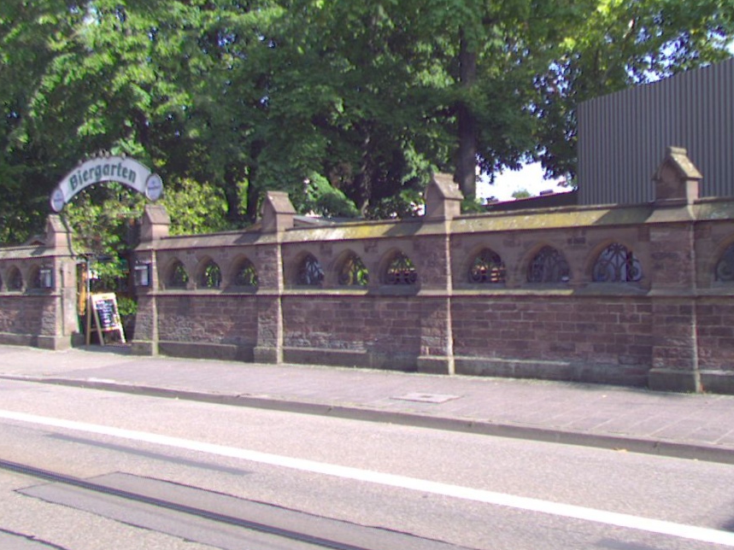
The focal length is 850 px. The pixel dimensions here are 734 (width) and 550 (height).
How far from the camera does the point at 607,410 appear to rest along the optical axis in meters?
8.93

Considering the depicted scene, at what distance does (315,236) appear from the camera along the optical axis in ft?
45.3

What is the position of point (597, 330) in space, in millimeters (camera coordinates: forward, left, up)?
(10652, -2917, -688)

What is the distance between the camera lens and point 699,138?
514 inches

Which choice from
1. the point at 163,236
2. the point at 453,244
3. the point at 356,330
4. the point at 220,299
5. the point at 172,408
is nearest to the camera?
the point at 172,408

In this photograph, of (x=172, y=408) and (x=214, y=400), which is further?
(x=214, y=400)

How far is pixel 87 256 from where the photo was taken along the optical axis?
19.8 m

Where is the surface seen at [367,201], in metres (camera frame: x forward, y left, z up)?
(30.50, -0.03, 2.58)

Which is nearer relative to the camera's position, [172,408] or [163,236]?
[172,408]

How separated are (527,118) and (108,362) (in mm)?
10912

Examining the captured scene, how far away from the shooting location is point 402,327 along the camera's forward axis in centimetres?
1267

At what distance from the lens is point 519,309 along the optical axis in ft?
37.4

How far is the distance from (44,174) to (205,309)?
19.0 m

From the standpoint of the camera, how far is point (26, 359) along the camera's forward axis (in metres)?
17.4

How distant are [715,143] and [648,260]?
223 centimetres

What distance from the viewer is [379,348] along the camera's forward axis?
12955mm

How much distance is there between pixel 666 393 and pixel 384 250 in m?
4.90

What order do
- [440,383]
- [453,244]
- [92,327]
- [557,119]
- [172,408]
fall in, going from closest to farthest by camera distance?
[172,408], [440,383], [453,244], [92,327], [557,119]

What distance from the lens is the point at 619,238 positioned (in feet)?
34.4

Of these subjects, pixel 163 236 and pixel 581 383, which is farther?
pixel 163 236

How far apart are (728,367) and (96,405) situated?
25.3 feet

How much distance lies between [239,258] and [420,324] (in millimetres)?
4292

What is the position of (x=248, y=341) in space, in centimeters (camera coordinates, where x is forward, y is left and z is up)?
(1491, 206, -112)
